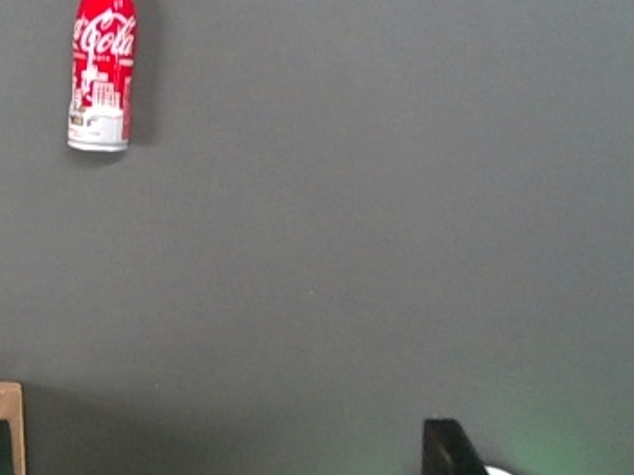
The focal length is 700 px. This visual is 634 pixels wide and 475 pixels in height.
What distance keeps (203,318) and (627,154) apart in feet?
1.361

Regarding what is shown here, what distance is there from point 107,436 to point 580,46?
0.566 m

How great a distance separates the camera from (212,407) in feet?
2.201

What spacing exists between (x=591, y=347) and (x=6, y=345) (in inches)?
21.81

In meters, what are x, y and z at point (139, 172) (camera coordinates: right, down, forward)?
(-0.161, -0.059, 0.619)

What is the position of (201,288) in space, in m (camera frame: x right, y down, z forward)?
(-0.108, 0.047, 0.645)

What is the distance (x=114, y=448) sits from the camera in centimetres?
67.2

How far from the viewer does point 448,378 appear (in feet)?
2.243

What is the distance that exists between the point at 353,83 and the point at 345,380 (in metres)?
0.278

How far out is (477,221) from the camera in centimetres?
65.1

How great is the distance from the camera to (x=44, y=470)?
670mm

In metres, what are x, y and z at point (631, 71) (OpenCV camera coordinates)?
(0.277, -0.148, 0.633)

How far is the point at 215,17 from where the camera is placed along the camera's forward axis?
59.6 cm

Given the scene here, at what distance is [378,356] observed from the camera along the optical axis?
673mm

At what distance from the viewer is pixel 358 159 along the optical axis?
0.632 meters

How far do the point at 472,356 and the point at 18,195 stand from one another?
44.9 centimetres

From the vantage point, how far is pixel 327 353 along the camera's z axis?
668mm

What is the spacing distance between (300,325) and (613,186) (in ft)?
1.024
